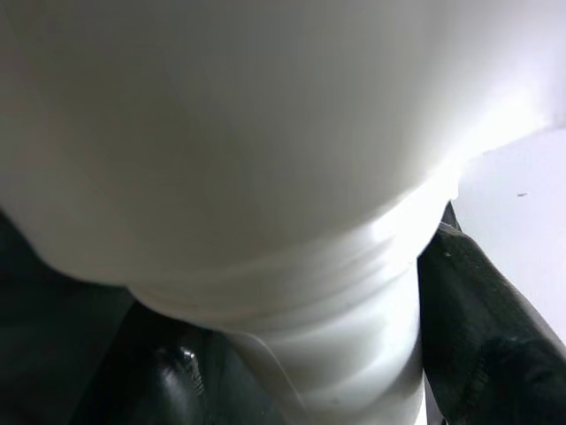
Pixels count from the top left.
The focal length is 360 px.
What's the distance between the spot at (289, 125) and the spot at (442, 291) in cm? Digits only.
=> 4.0
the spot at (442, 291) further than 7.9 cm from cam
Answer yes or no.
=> no
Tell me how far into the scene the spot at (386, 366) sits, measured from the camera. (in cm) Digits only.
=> 6.2
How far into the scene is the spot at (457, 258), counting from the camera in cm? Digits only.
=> 6.4
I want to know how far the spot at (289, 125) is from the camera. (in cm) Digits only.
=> 5.1
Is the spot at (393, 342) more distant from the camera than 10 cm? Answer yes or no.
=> no
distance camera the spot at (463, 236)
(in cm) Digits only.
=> 6.9
